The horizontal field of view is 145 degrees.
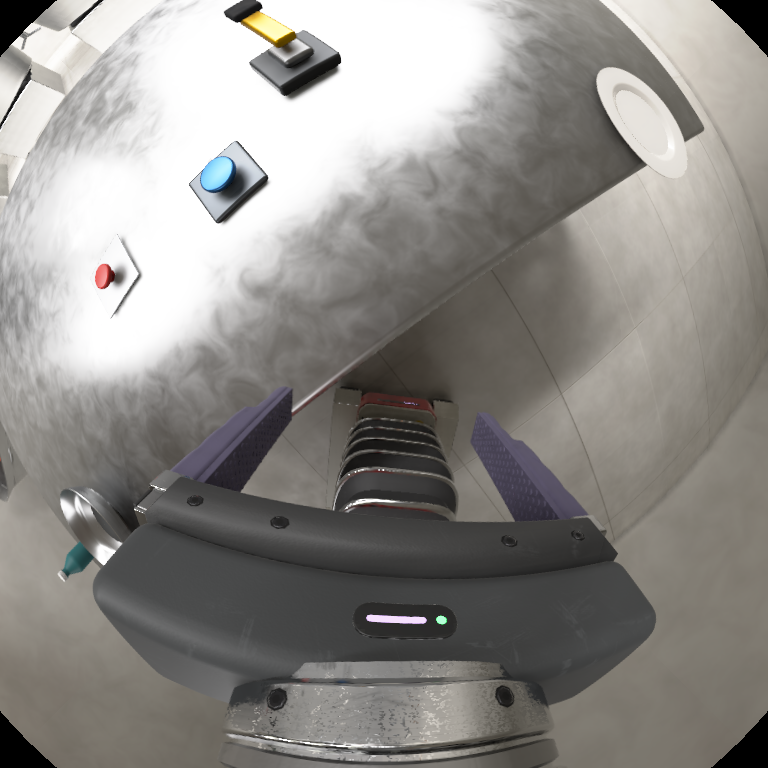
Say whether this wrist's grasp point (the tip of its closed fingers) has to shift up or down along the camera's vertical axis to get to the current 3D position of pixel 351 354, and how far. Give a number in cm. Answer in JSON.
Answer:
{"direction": "up", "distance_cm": 6.2}

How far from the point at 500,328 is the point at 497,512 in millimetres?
1001

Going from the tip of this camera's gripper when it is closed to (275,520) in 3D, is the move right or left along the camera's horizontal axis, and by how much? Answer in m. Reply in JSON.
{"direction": "left", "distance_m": 0.027}

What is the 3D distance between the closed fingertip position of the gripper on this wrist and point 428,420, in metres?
0.933

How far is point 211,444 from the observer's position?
0.112 metres

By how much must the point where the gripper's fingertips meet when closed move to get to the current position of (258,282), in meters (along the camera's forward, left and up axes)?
(0.168, 0.171, 0.161)

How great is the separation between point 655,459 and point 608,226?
155.3cm

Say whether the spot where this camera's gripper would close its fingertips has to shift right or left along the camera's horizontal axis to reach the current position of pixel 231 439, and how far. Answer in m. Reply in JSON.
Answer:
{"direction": "left", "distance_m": 0.066}

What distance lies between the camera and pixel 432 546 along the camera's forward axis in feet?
0.213

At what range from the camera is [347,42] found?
261 mm

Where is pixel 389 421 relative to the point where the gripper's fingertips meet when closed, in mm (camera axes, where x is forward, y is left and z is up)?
(865, -19, -110)

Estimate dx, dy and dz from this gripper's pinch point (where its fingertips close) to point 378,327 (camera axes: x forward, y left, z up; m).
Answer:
(0.186, 0.007, 0.096)

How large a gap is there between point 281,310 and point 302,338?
4.8cm

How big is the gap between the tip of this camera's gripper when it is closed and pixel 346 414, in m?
0.988

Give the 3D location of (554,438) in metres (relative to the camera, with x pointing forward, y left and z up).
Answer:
(1.389, -0.883, -0.282)

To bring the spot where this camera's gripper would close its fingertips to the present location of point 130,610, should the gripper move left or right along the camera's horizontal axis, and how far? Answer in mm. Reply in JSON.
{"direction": "left", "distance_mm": 46}

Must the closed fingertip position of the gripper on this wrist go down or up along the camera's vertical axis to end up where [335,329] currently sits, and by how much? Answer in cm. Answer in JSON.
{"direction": "up", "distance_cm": 9.4}

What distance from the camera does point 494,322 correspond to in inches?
48.61

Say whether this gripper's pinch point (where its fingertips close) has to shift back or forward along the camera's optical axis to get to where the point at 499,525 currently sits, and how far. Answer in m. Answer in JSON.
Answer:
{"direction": "back", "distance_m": 0.133}

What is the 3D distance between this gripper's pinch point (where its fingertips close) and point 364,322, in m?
0.213
